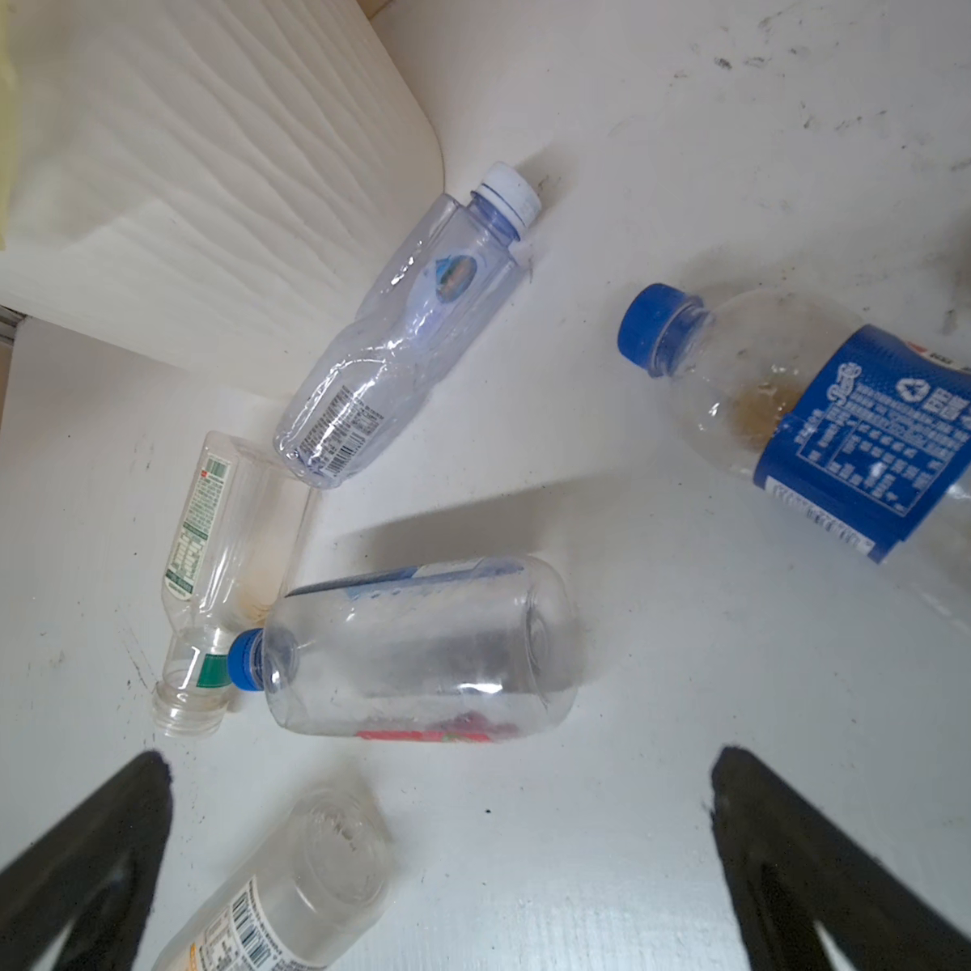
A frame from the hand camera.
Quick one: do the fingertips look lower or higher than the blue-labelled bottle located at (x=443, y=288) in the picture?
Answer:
The fingertips are lower in the picture.
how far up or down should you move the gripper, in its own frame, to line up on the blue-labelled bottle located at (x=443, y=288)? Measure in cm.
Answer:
It's 4.5 cm up in the gripper's frame.
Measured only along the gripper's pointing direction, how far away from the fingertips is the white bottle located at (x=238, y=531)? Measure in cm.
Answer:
Approx. 19.6 cm.
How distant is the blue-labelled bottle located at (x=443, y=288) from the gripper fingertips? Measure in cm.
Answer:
roughly 22.2 cm
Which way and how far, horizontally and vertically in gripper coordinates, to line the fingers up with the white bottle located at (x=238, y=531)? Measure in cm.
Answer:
Go 11.3 cm to the left and 7.4 cm down.
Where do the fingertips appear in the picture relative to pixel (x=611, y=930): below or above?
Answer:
The fingertips appear above pixel (x=611, y=930) in the picture.
